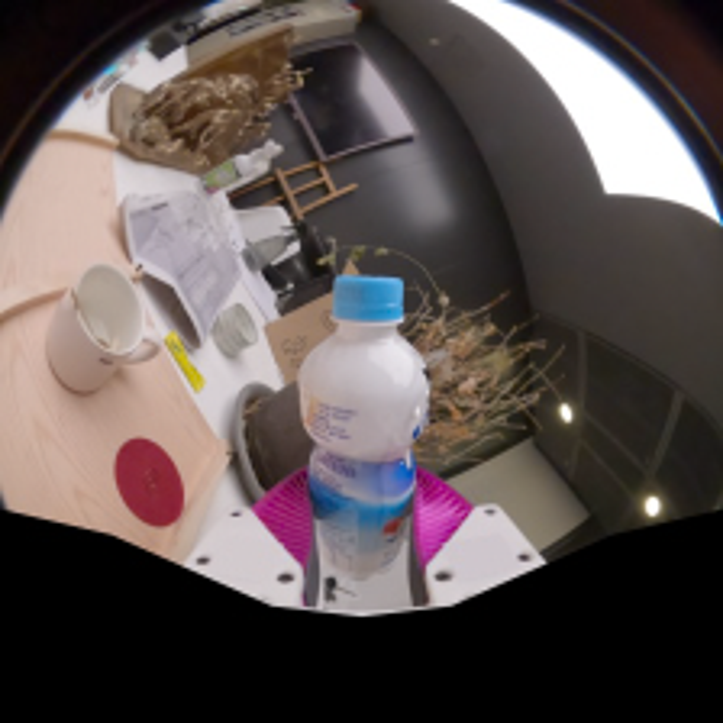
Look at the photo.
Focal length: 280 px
Input: What's the depth of the spot at pixel <250, 195> in this frame, in cm? Answer in a sentence.
Output: The spot at pixel <250, 195> is at a depth of 196 cm.
Input: Estimate the distance between the camera and the bottle at pixel <363, 414>. Report lengths in cm. Answer in a sentence.
Output: From where the picture was taken, the bottle at pixel <363, 414> is about 10 cm away.
